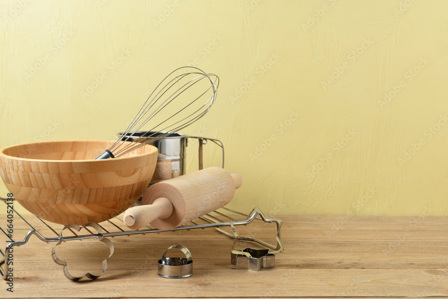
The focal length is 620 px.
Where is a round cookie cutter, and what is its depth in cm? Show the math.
Location: (175, 264)
Edges: (157, 271), (191, 259)
Size in the image = sqrt((191 - 157)^2 + (271 - 259)^2) = 36 px
Real size ≈ 4.7 cm
Distance from the camera = focal length * real size / size in the image = 620 * 4.7 / 36 = 80.9 cm
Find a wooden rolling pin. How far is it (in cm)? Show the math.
Location: (183, 199)
Edges: (124, 220), (242, 177)
Size in the image = sqrt((242 - 124)^2 + (220 - 177)^2) = 126 px
Real size ≈ 17.0 cm
Distance from the camera = focal length * real size / size in the image = 620 * 17.0 / 126 = 83.7 cm
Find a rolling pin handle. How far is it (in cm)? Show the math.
Location: (148, 213)
Edges: (124, 222), (172, 204)
Size in the image = sqrt((172 - 124)^2 + (222 - 204)^2) = 51 px
Real size ≈ 6.4 cm
Distance from the camera = focal length * real size / size in the image = 620 * 6.4 / 51 = 77.8 cm
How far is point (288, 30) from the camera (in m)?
1.082
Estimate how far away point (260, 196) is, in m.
1.130
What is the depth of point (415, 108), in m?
1.104
